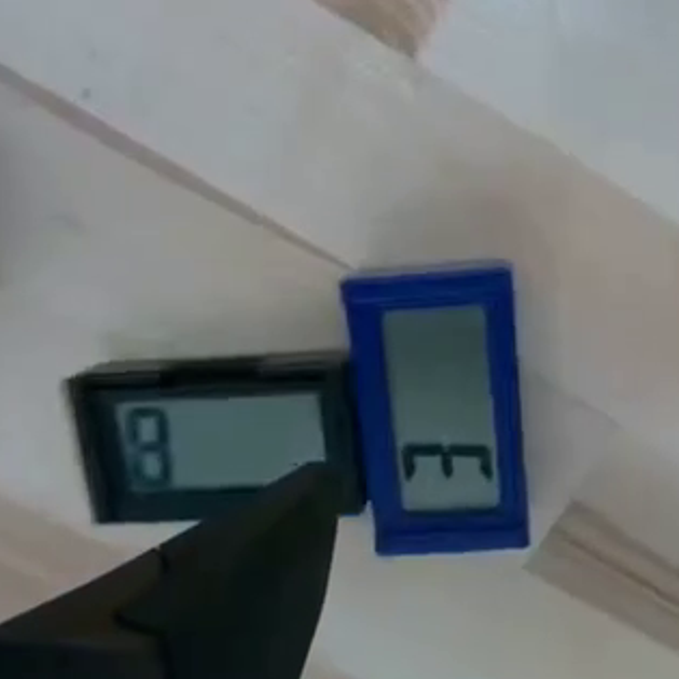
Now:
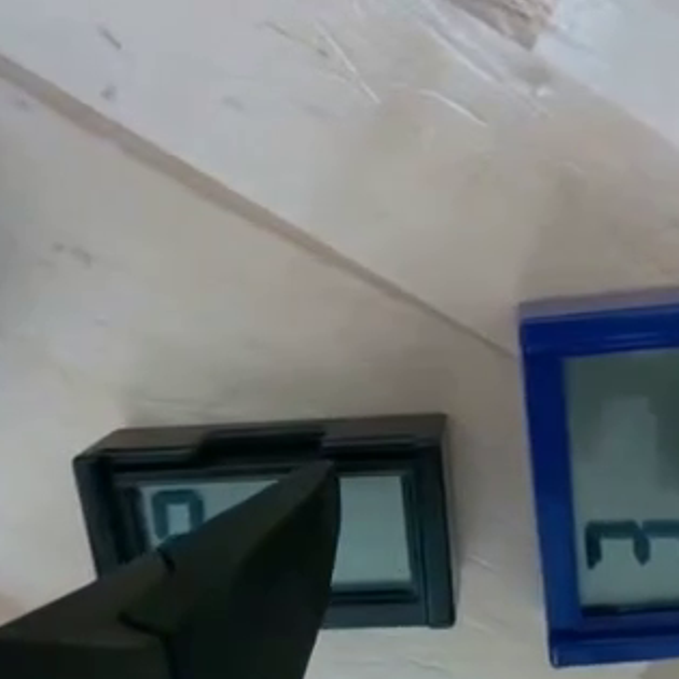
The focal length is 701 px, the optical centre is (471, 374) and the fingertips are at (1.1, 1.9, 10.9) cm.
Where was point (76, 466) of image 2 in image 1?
[64, 386]
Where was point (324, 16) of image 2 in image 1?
[259, 30]
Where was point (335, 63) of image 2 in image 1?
[266, 66]
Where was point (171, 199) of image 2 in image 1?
[138, 178]
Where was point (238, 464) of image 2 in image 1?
[193, 385]
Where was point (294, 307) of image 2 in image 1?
[236, 264]
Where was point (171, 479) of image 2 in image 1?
[140, 397]
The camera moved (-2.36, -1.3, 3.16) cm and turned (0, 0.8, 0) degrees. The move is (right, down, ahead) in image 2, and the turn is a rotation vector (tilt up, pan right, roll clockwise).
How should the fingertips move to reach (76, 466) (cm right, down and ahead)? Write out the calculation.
In image 1: (64, 386)
Lens distortion: small
Corrected for the turn = (64, 386) rotated by (0, -0.8, 0) degrees = (51, 386)
Shift in y = 386 - 466 = -80 px
Pixels from centre = 386 - 374 = 12 px
Depth = (focal length * move down - pixels from centre * move ahead) / shift = (701 * (-1.3) - 12 * 3.16) / (-80) = (-911.3 - 37.92) / (-80) = -949.22 / (-80) = 11.9 cm
Right of the camera = (x - centre x) * depth / focal length = (76 - 471) * 11.9 / 701 = -6.7 cm
Down from the camera = (y - centre y) * depth / focal length = (466 - 374) * 11.9 / 701 = 1.6 cm
From the fingertips = (right, down, depth) - fingertips = (-6.7, 1.6, 11.9) - (1.1, 1.9, 10.9) = (-7.8, -0.3, 1.0) cm
Between the fingers? no
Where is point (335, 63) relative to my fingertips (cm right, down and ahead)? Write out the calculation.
In image 1: (266, 66)
Lens distortion: small
Corrected for the turn = (266, 66) rotated by (0, -0.8, 0) degrees = (255, 65)
Shift in x = 255 - 335 = -80 px
Pixels from centre = 255 - 471 = -216 px
Depth = (focal length * move right - pixels from centre * move ahead) / shift = (701 * (-2.36) - (-216) * 3.16) / (-80) = (-1654.36 - (-682.56)) / (-80) = -971.8 / (-80) = 12.1 cm
Right of the camera = (x - centre x) * depth / focal length = (335 - 471) * 12.1 / 701 = -2.3 cm
Down from the camera = (y - centre y) * depth / focal length = (63 - 374) * 12.1 / 701 = -5.4 cm
From the fingertips = (right, down, depth) - fingertips = (-2.3, -5.4, 12.1) - (1.1, 1.9, 10.9) = (-3.4, -7.3, 1.2) cm
Between the fingers? no
